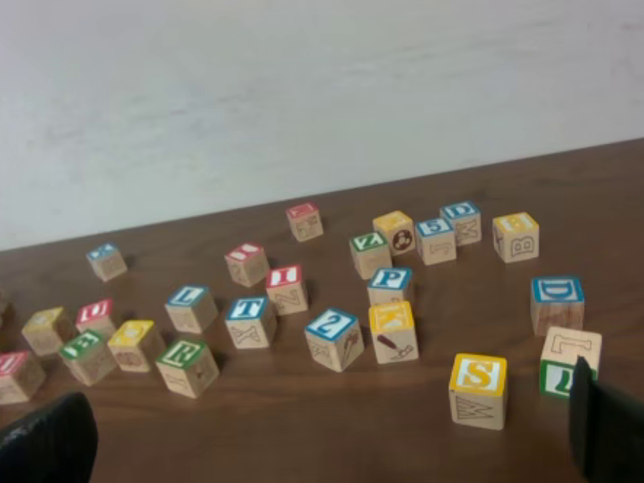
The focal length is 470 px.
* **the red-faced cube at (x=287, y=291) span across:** 3.1 centimeters
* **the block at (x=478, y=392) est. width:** 3.1 centimeters
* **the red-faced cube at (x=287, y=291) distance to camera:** 40.4 centimeters
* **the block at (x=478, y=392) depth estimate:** 26.6 centimeters
